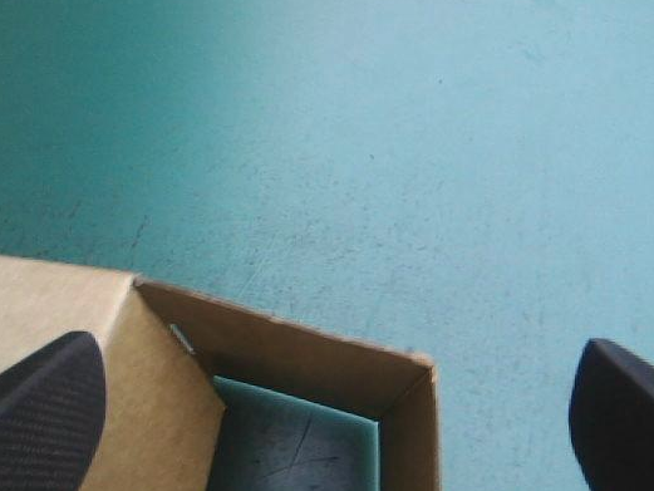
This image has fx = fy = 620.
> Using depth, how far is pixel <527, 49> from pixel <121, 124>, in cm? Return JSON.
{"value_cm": 32.2}
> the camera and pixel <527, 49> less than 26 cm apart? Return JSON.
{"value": false}
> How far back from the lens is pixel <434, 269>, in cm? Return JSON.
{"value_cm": 41.6}
